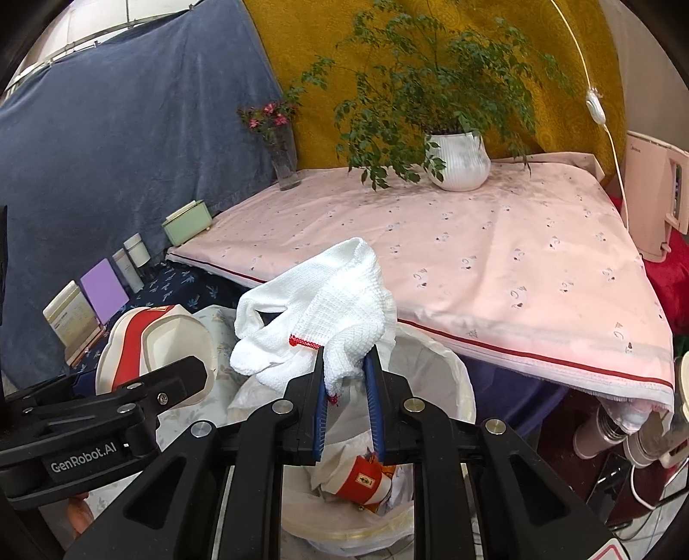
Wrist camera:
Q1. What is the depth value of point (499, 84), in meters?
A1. That's 0.387 m.

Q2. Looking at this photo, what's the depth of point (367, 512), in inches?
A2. It's about 9.3 in away.

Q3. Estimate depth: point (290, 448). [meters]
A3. 0.063 m or so.

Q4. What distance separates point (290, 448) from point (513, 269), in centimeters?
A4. 32.4 cm or so.

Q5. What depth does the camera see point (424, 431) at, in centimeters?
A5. Around 6.4 cm.

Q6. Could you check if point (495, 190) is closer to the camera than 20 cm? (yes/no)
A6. No.

